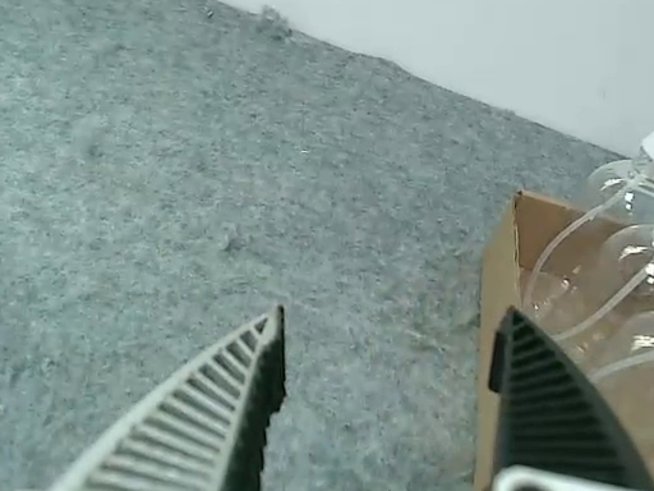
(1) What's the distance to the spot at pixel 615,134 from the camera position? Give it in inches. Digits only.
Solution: 21
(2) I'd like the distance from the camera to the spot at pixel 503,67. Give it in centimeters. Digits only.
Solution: 52
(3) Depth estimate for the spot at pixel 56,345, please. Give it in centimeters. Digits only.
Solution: 28
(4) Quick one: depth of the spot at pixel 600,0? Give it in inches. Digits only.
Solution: 18
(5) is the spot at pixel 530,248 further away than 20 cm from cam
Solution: Yep.
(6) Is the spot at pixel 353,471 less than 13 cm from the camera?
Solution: Nope.
